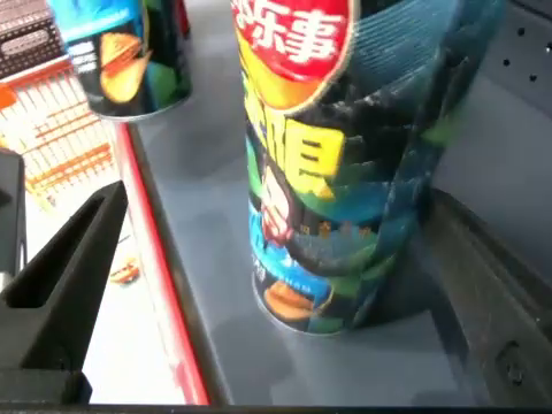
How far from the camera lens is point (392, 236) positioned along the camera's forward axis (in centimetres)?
13.6

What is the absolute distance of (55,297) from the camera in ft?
0.245

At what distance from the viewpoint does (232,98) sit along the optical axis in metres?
0.326

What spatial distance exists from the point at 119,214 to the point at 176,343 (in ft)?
0.379

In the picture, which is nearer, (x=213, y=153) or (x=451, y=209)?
(x=451, y=209)

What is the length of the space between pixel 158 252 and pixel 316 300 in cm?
11.2

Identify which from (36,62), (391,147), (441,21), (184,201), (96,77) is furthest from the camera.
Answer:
(36,62)

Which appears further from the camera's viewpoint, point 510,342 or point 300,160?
point 300,160

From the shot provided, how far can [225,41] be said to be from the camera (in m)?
0.379

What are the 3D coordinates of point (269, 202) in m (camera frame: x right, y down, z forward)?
(-0.003, -0.001, 0.134)

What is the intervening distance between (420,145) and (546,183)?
0.210 metres

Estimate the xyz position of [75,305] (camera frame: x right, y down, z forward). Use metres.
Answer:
(-0.046, 0.023, 0.082)

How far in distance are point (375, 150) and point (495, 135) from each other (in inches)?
9.42

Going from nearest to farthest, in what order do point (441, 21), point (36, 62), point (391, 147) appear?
point (441, 21) → point (391, 147) → point (36, 62)

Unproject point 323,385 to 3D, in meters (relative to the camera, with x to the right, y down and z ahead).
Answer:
(0.023, 0.090, 0.190)

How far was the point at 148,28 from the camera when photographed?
18.9cm

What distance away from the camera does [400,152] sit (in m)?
0.106

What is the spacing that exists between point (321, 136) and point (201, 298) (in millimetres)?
146

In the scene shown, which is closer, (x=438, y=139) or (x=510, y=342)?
(x=510, y=342)

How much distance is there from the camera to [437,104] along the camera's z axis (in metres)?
0.097

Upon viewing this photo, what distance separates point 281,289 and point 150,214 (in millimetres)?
122

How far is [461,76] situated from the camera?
0.308ft

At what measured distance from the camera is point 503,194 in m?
0.258
